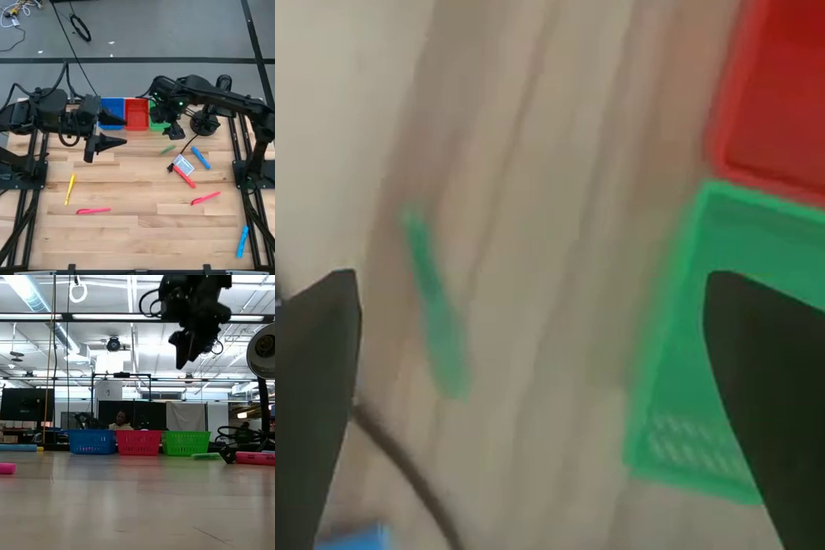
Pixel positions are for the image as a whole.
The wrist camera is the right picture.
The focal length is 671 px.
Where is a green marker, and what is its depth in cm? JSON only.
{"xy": [435, 302], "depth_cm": 30.0}
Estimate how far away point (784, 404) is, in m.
0.083
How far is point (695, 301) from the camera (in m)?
0.303
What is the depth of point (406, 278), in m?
0.300
